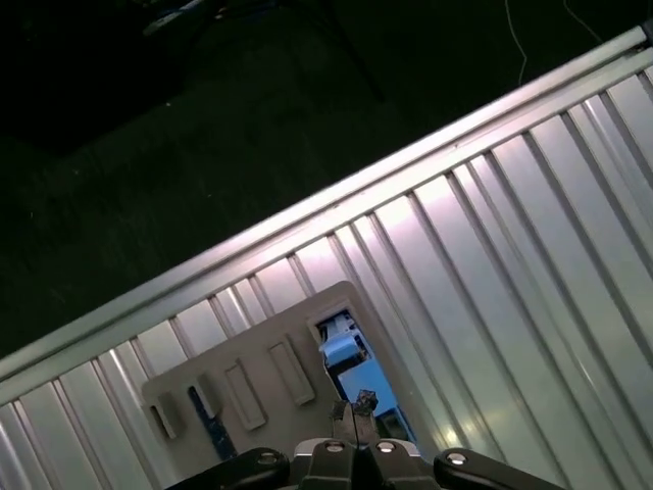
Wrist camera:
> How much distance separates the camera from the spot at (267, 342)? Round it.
0.34m
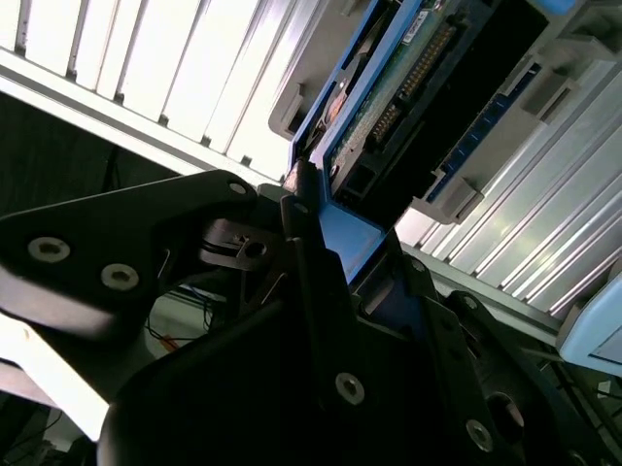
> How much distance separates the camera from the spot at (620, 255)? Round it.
0.42m
